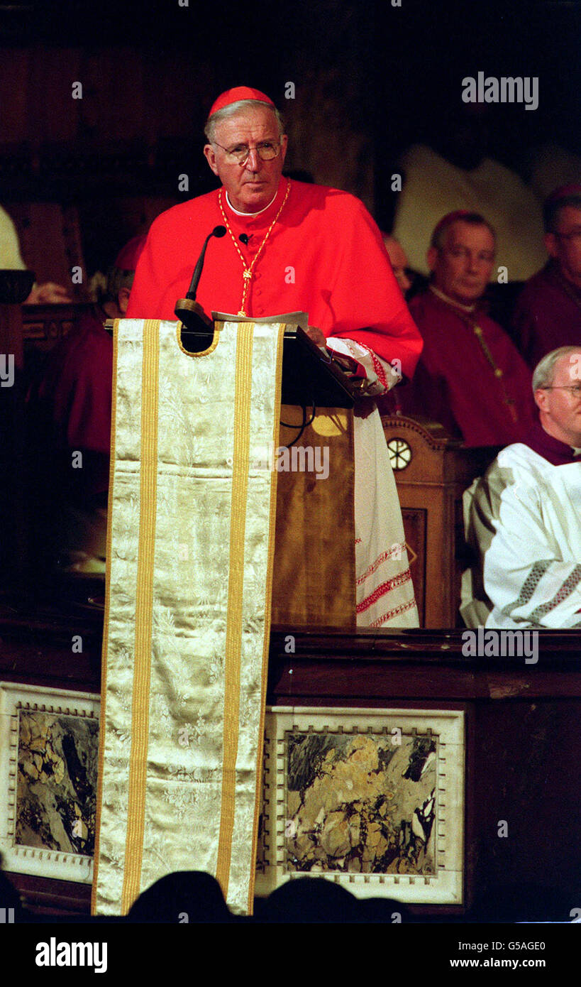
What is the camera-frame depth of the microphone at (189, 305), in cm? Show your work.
Opposite edges: (214, 228), (198, 351)
Real size across the view ≈ 31.6 cm
Size in pixels = √((214 - 198)² + (351 - 228)²) = 124 px
Focal length ≈ 2380 px
Distance = focal length × real size / size in pixels = 2380 × 31.6 / 124 = 606.5 cm
